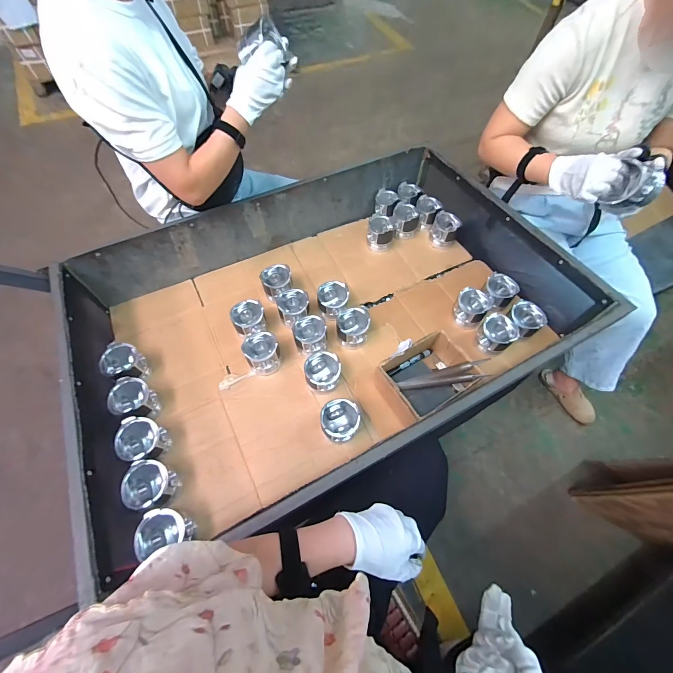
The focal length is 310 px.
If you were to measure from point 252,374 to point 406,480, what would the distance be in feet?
1.417

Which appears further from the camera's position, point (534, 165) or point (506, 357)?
point (506, 357)

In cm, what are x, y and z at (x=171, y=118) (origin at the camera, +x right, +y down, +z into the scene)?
(-34.9, -46.1, 65.6)

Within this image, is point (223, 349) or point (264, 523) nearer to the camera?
point (264, 523)

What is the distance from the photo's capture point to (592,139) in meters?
0.703

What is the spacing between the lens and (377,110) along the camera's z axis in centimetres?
234.2

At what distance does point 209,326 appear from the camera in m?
0.853

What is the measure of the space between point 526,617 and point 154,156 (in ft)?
4.856

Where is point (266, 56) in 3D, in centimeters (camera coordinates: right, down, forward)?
(-14.4, -57.7, 63.9)

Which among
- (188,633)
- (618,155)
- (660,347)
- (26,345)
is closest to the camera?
(188,633)

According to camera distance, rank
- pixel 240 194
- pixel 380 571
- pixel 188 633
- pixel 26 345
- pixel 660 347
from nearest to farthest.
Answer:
1. pixel 188 633
2. pixel 380 571
3. pixel 240 194
4. pixel 660 347
5. pixel 26 345

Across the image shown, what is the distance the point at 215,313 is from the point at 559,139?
0.966 metres

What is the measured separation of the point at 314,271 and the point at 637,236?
154.5cm

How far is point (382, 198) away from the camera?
1.015 meters

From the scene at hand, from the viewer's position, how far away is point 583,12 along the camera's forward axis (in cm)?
59.3

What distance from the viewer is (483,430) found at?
1.192 m

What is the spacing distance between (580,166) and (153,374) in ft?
3.454

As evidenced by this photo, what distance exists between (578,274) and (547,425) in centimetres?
73.9

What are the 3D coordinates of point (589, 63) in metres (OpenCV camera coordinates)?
(0.493, -0.532, 0.605)

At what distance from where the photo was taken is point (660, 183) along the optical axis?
59.4 centimetres

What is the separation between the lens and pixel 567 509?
101.3 centimetres

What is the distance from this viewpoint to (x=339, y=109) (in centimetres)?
239.6

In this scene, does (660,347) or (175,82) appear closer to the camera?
(175,82)
